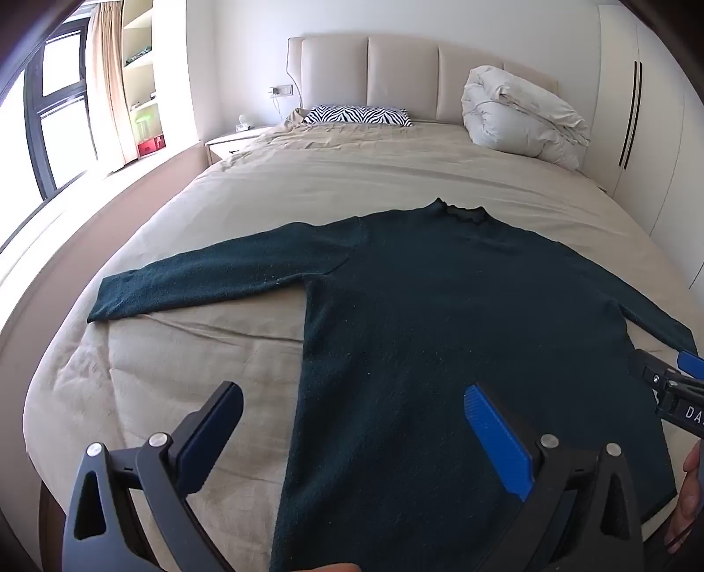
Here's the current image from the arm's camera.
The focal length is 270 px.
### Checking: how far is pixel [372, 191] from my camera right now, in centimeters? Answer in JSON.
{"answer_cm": 51.8}

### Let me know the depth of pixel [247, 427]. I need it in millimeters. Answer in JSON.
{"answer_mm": 190}

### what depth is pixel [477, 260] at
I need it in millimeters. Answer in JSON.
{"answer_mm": 334}

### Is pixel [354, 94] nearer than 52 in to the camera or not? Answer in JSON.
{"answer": false}

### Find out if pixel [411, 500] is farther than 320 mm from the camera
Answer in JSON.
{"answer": false}

